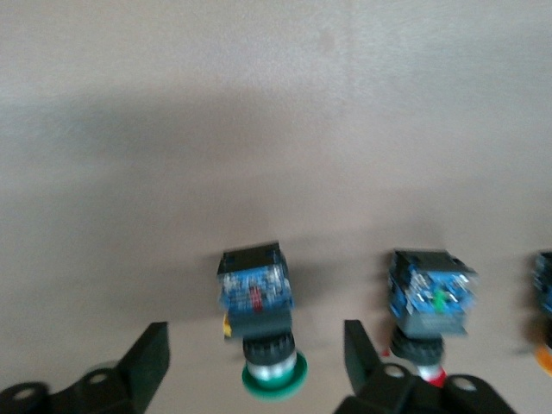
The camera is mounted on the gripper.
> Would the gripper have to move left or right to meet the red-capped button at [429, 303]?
right
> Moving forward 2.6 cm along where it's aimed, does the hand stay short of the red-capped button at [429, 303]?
no
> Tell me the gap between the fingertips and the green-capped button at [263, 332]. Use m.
approximately 0.006 m
